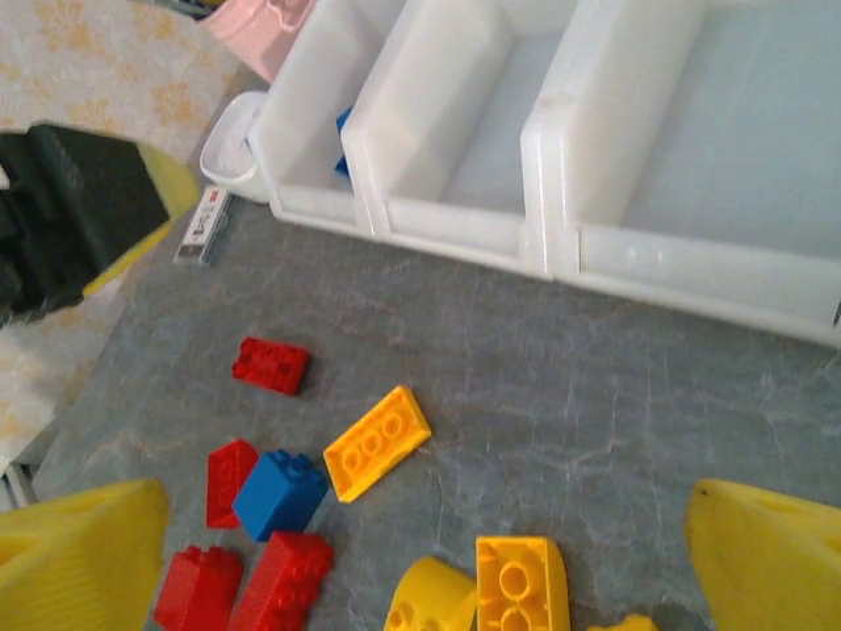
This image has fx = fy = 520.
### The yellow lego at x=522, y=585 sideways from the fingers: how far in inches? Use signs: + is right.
1.5

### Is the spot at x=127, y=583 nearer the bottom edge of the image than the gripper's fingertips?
yes

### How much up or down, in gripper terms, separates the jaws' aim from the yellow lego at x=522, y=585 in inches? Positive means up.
-4.5

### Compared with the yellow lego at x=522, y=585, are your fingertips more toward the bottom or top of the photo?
top

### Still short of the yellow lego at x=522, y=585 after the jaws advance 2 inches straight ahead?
yes

